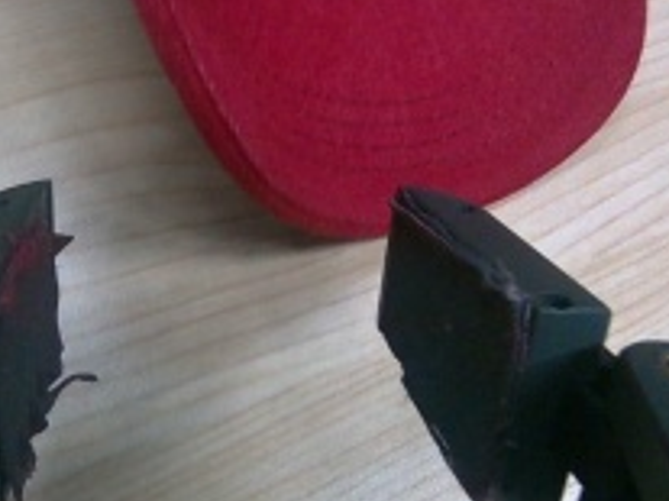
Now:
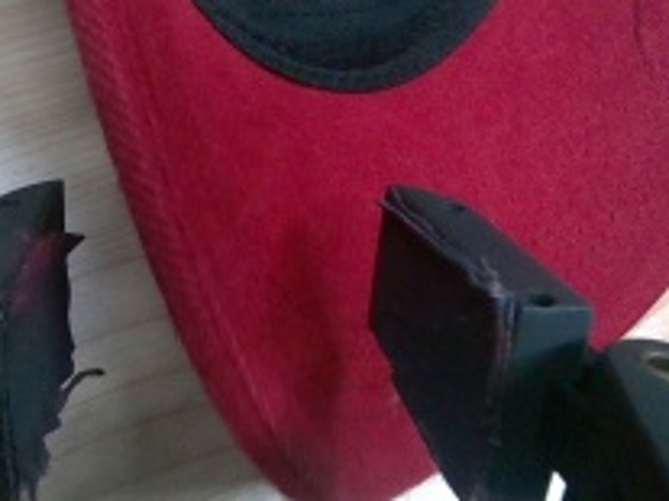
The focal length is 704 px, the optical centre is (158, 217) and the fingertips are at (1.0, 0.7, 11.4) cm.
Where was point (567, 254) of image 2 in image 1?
[506, 90]
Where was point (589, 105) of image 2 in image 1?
out of view
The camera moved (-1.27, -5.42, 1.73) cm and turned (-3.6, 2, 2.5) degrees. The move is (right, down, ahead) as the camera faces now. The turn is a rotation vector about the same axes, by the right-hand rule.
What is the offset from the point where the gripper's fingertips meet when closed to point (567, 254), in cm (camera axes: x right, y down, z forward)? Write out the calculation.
In image 1: (506, 90)
Lens distortion: small
Corrected for the turn = (506, 90) rotated by (3.6, -2, -2.5) degrees = (474, 32)
Disparity in y = 32 - 254 = -222 px
Pixels from centre = 32 - 217 = -185 px
Depth = (focal length * move down - pixels from centre * move ahead) / disparity = (704 * (-5.42) - (-185) * 1.73) / (-222) = (-3815.68 - (-320.05)) / (-222) = -3495.63 / (-222) = 15.7 cm
Right of the camera = (x - centre x) * depth / focal length = (567 - 158) * 15.7 / 704 = 9.1 cm
Down from the camera = (y - centre y) * depth / focal length = (254 - 217) * 15.7 / 704 = 0.8 cm
Offset = (right, down, depth) - fingertips = (9.1, 0.8, 15.7) - (1.0, 0.7, 11.4) = (8.1, 0.1, 4.3) cm
Between the fingers? no
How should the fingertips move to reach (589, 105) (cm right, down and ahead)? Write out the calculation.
In image 1: out of view, so can't triangulate
Depth: about 17.6 cm
Right of the camera = (x - centre x) * depth / focal length = (589 - 158) * 17.6 / 704 = 10.8 cm
Down from the camera = (y - centre y) * depth / focal length = (105 - 217) * 17.6 / 704 = -2.8 cm
Offset = (right, down, depth) - fingertips = (10.8, -2.8, 17.6) - (1.0, 0.7, 11.4) = (9.8, -3.5, 6.2) cm
Between the fingers? no
